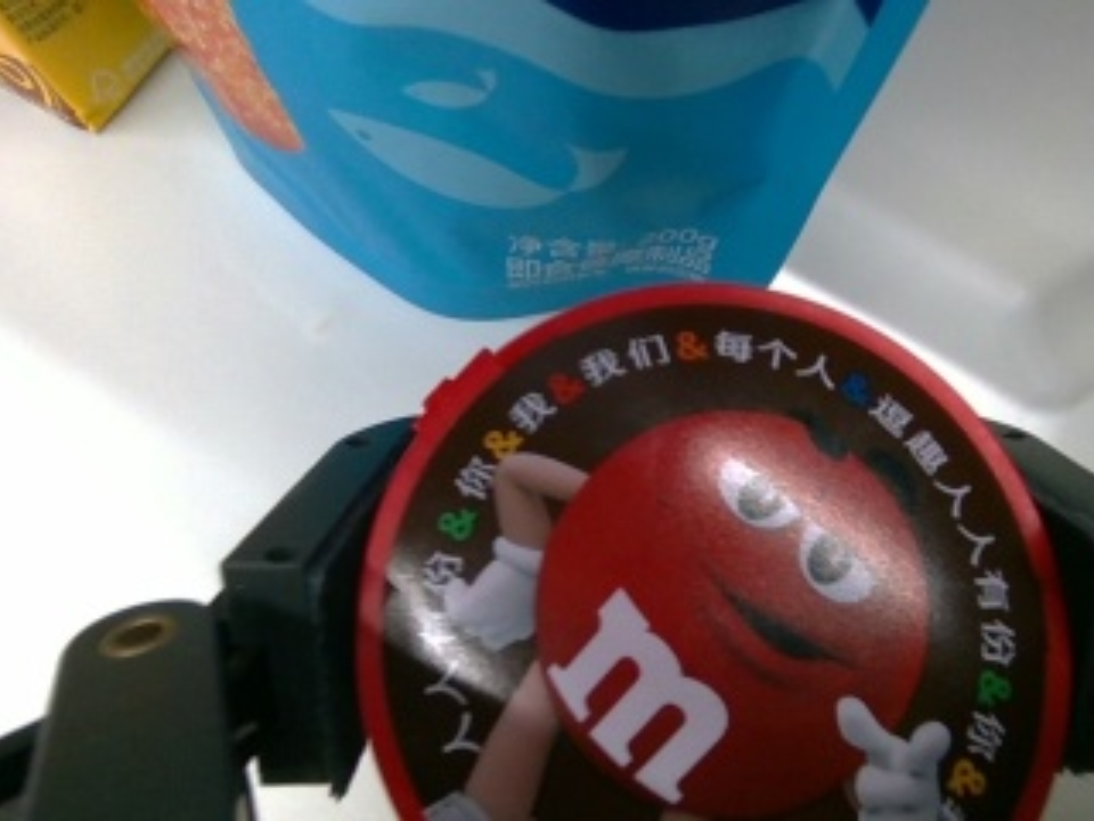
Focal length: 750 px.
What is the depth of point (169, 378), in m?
0.146
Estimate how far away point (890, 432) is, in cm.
7.0
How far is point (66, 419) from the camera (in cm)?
14.3
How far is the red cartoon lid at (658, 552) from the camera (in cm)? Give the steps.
Physical span: about 6.3 cm
Edges: (370, 552), (1047, 552)
Span in the image = 1047 - 370 = 677 px
Depth = focal length * physical span / span in the image = 750 * 6.3 / 677 = 7.0 cm
